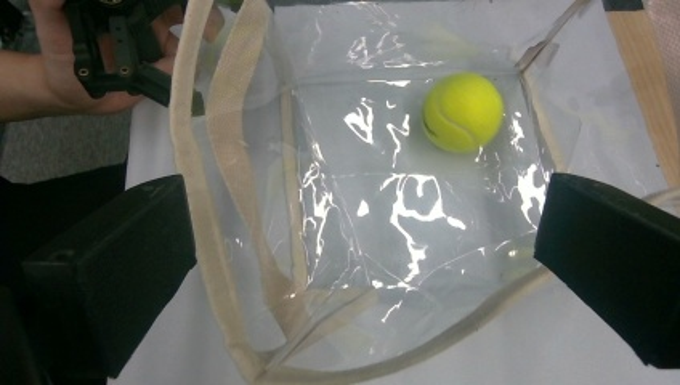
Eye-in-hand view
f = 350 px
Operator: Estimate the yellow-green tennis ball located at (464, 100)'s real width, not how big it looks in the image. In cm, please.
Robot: Probably around 6.1 cm.
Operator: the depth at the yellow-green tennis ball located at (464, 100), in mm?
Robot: Estimated at 269 mm.
